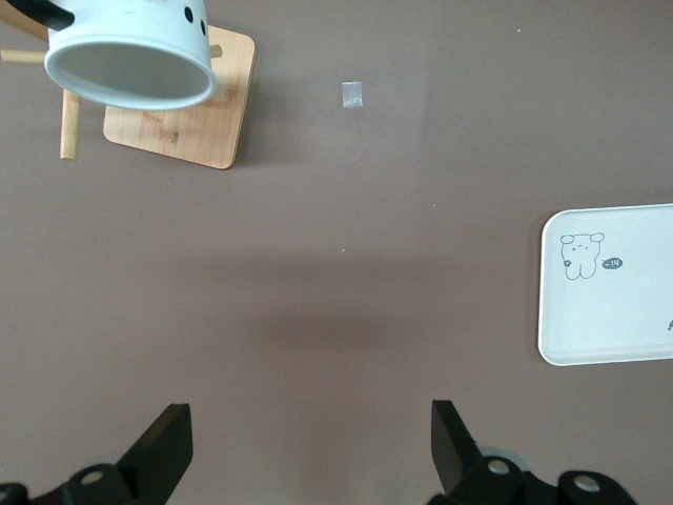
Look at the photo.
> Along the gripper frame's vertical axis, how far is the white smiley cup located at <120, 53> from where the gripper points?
183 mm up
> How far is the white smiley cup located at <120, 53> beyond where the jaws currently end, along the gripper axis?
109 mm
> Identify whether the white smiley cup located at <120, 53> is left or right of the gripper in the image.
left
